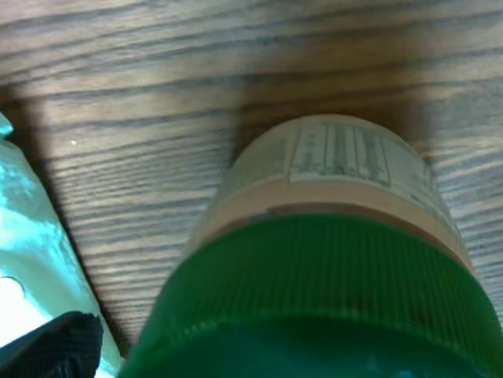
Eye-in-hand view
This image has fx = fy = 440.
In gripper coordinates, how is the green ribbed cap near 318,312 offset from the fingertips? right: 0.1 inches, up: 1.3 inches, back: 1.2 inches
